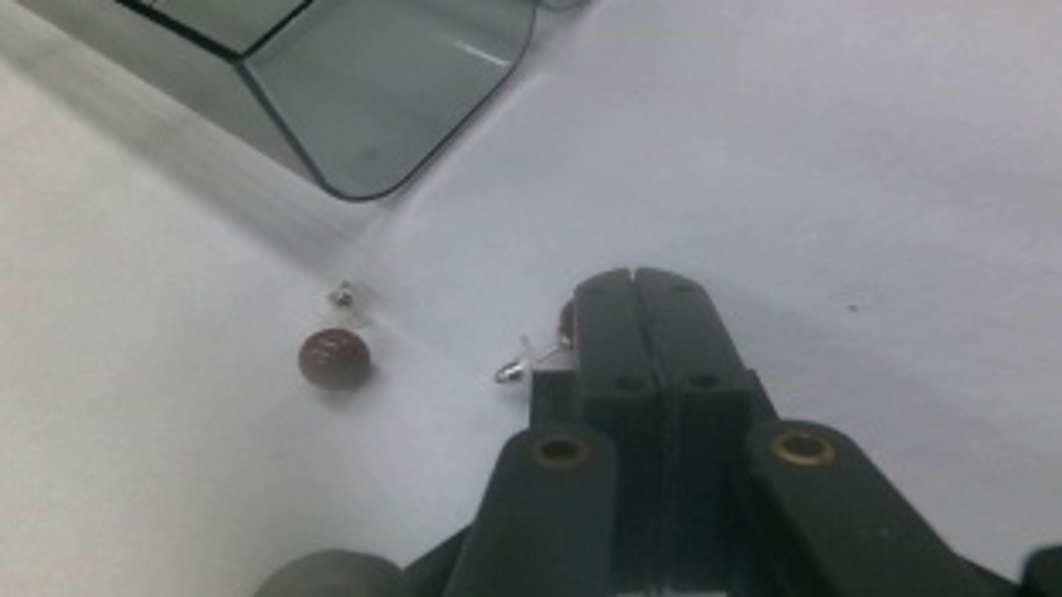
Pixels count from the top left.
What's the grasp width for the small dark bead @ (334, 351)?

roughly 0.011 metres

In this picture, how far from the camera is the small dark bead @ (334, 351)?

0.119 metres.

